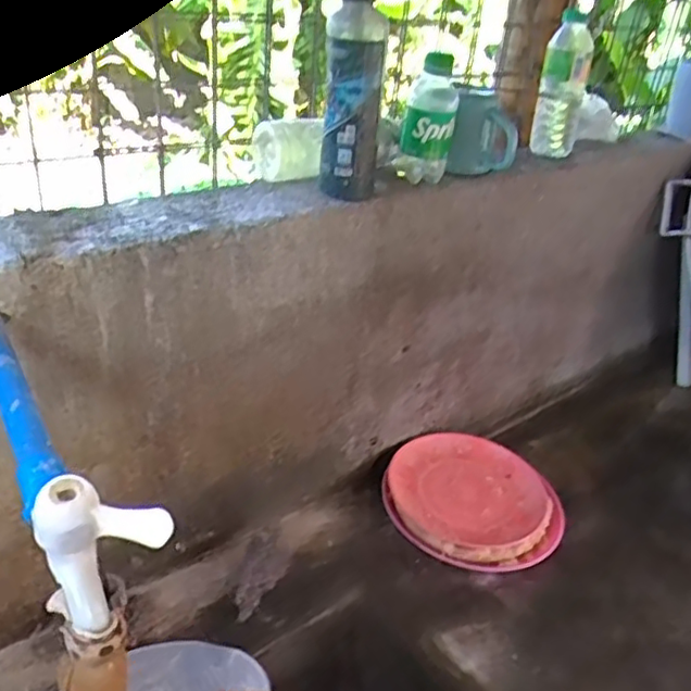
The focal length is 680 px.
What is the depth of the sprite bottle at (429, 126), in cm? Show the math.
Edge pixels: (445, 52), (413, 184)
Actual size ≈ 14.4 cm
Size in pixels = √((445 - 413)² + (184 - 52)²) = 136 px
Distance = focal length · actual size / size in pixels = 680 · 14.4 / 136 = 72.0 cm
